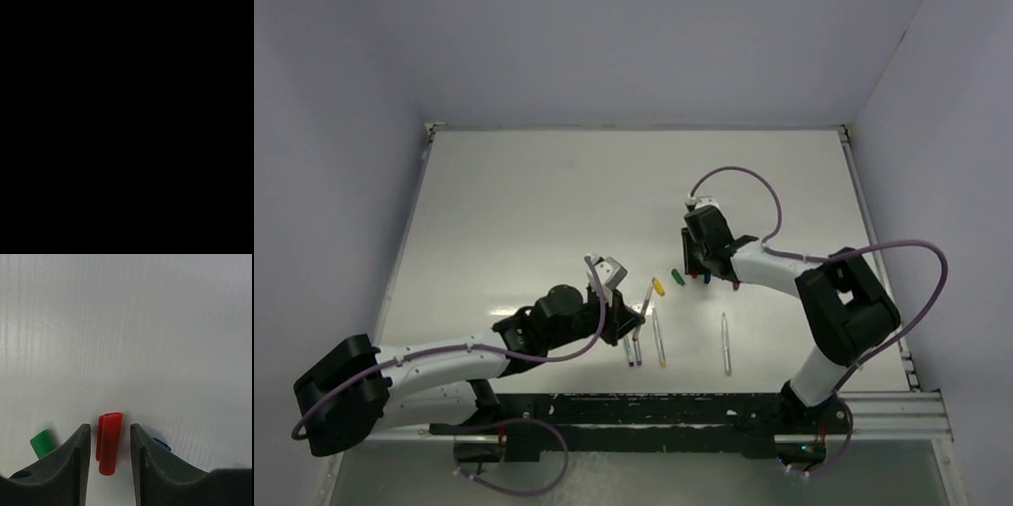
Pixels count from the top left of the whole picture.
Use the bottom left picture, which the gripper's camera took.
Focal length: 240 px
Compute the depth of the green cap at <42, 443> in camera coordinates. (in centimeters)
=> About 15.2 cm from the camera.
Compute the depth of the red cap at <109, 443> in camera coordinates. (in centimeters)
=> About 15.2 cm from the camera.
Tell me how wide the red cap at <109, 443> is. (in centimeters)
=> About 1.4 cm, judging by the image.
